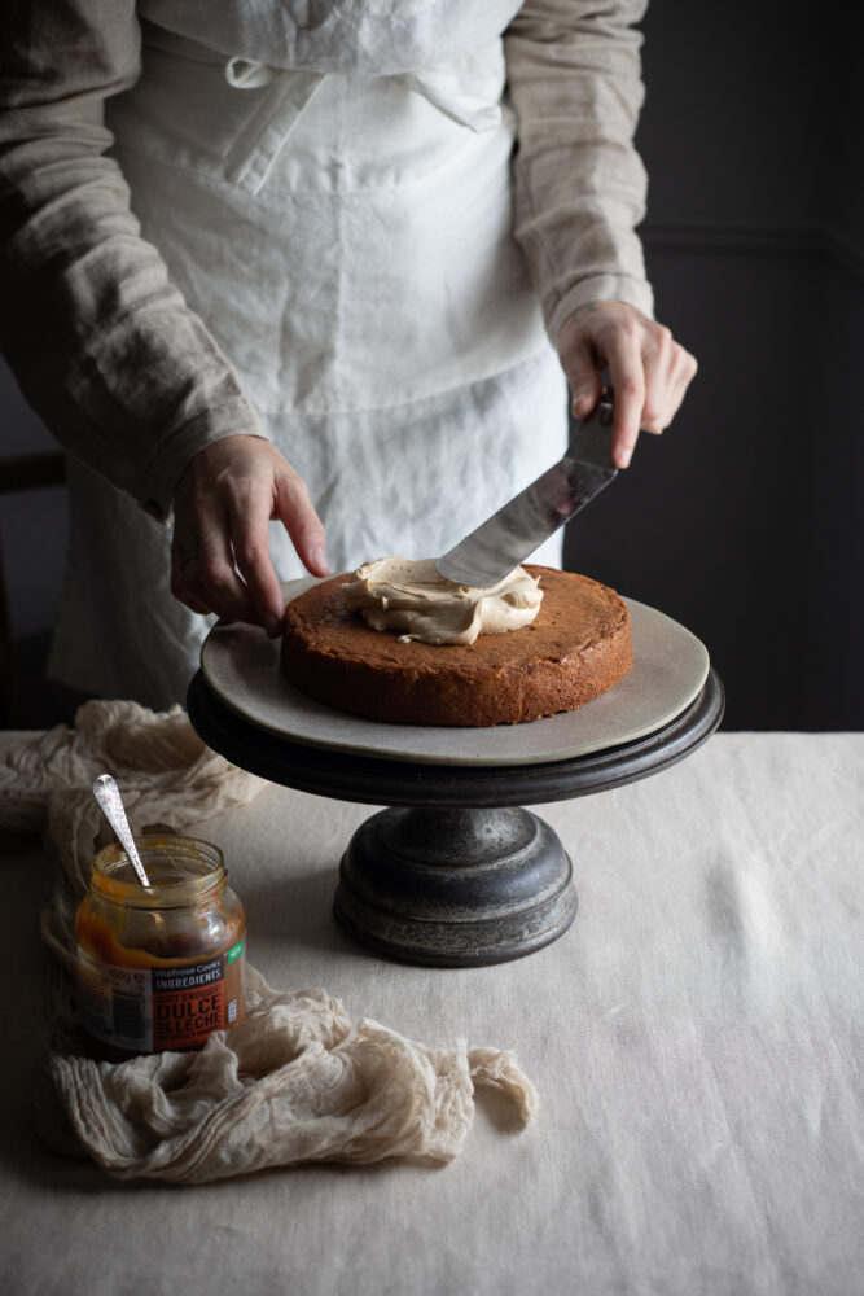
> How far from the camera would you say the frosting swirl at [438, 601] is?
It's about 111.9 cm away.
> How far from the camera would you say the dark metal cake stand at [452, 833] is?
It's about 113.3 cm away.
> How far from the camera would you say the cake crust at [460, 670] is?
It's about 106.1 cm away.
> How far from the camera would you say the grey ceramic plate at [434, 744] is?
It's about 104.0 cm away.
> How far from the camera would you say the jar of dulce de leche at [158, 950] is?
It's about 98.0 cm away.
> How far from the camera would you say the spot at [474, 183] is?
It's about 151.4 cm away.
